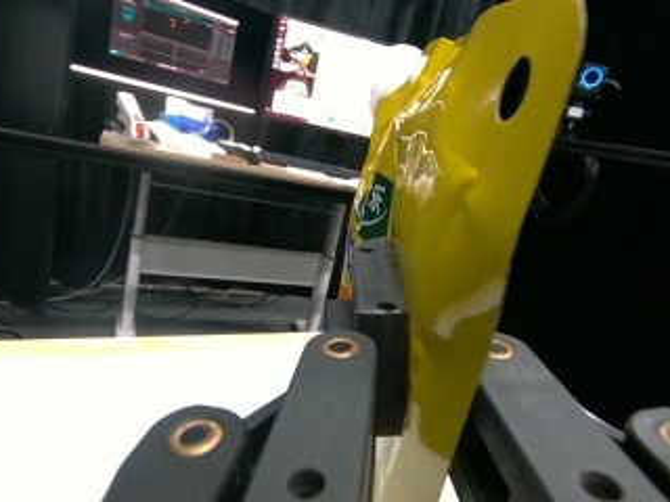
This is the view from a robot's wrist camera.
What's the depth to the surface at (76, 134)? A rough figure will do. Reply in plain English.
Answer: Looks like 136 centimeters.
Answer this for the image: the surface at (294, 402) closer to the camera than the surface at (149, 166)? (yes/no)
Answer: Yes
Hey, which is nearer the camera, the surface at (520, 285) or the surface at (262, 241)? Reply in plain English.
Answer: The surface at (520, 285) is nearer.
